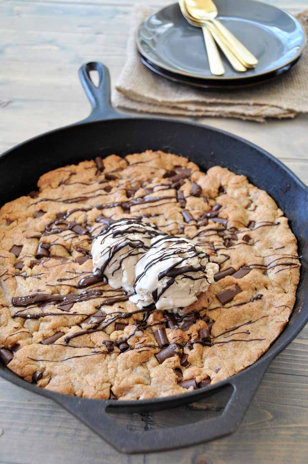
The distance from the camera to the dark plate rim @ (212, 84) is 30 inches.
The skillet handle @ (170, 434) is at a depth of 17 inches.
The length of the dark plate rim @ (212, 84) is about 7 inches.
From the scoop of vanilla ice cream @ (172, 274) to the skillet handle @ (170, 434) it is 5 inches.
